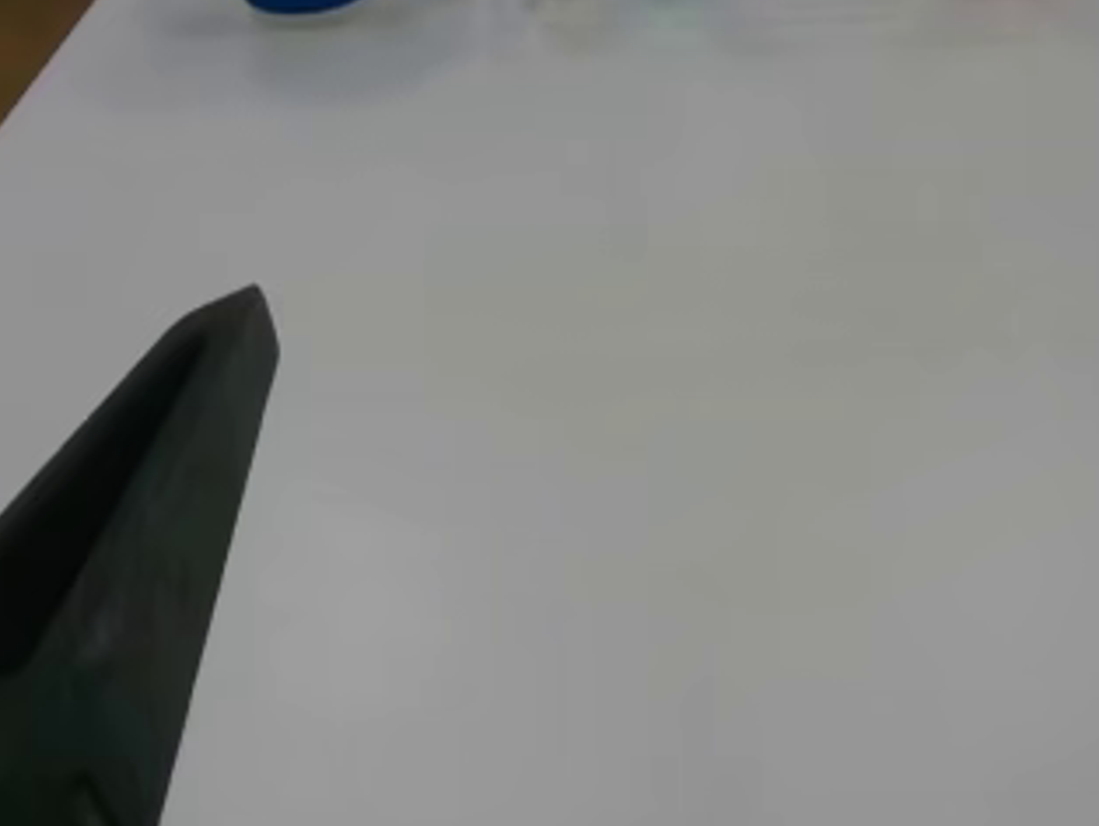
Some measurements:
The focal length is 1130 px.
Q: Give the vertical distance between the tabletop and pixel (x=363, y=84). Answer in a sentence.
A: It's 0.0 cm up.
